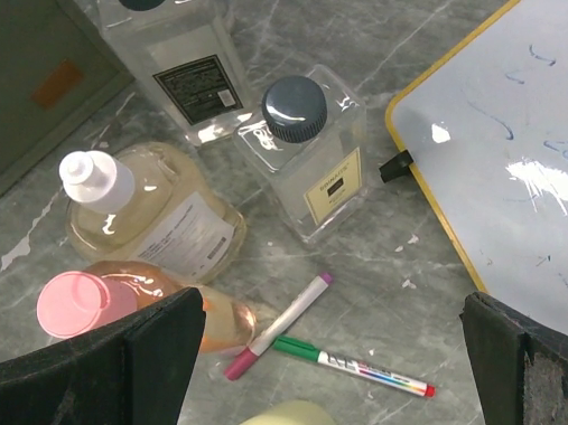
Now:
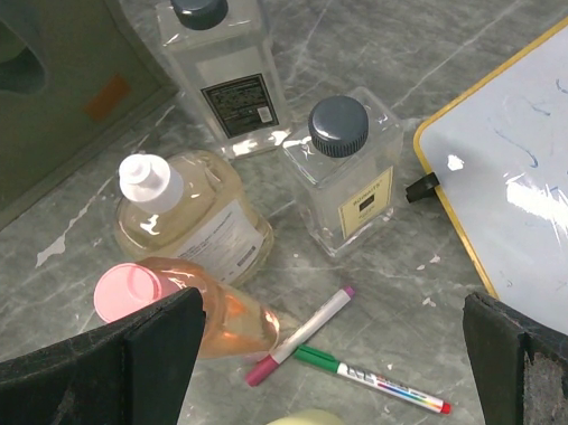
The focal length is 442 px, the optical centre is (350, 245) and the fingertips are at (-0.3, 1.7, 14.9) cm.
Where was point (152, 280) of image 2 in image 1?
[100, 288]
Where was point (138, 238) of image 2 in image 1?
[94, 239]
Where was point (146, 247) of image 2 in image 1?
[101, 249]
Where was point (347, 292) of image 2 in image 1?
[324, 279]
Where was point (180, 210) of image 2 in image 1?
[135, 207]
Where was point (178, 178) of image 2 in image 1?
[128, 174]
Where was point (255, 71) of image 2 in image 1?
[210, 52]
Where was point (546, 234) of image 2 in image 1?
[524, 208]
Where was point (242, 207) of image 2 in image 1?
[205, 199]
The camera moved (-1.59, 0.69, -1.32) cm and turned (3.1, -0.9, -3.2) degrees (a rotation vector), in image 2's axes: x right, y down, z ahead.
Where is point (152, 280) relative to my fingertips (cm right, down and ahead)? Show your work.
In image 1: (100, 288)
Lens distortion: small
With the camera's turn undone = (100, 288) rotated by (-3.1, 0.9, 3.2) degrees = (105, 298)
Parallax in x = 105 − 152 = -47 px
Pixels from centre = 105 − 350 = -245 px
Depth = (focal length × move right − pixels from centre × move ahead) ÷ parallax = (442 × (-1.59) − (-245) × (-1.32)) ÷ (-47) = (-702.78 − 323.4) ÷ (-47) = -1026.18 ÷ (-47) = 21.8 cm
Right of the camera = (x − centre x) × depth ÷ focal length = (152 − 350) × 21.8 ÷ 442 = -9.8 cm
Down from the camera = (y − centre y) × depth ÷ focal length = (280 − 245) × 21.8 ÷ 442 = 1.7 cm
From the fingertips = (right, down, depth) − fingertips = (-9.8, 1.7, 21.8) − (-0.3, 1.7, 14.9) = (-9.5, 0.0, 6.9) cm
Between the fingers? no
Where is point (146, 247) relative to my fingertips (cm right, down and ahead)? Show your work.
In image 1: (101, 249)
Lens distortion: small
With the camera's turn undone = (101, 249) rotated by (-3.1, 0.9, 3.2) degrees = (109, 259)
Parallax in x = 109 − 146 = -37 px
Pixels from centre = 109 − 350 = -241 px
Depth = (focal length × move right − pixels from centre × move ahead) ÷ parallax = (442 × (-1.59) − (-241) × (-1.32)) ÷ (-37) = (-702.78 − 318.12) ÷ (-37) = -1020.9 ÷ (-37) = 27.6 cm
Right of the camera = (x − centre x) × depth ÷ focal length = (146 − 350) × 27.6 ÷ 442 = -12.7 cm
Down from the camera = (y − centre y) × depth ÷ focal length = (247 − 245) × 27.6 ÷ 442 = 0.1 cm
From the fingertips = (right, down, depth) − fingertips = (-12.7, 0.1, 27.6) − (-0.3, 1.7, 14.9) = (-12.4, -1.6, 12.7) cm
Between the fingers? no
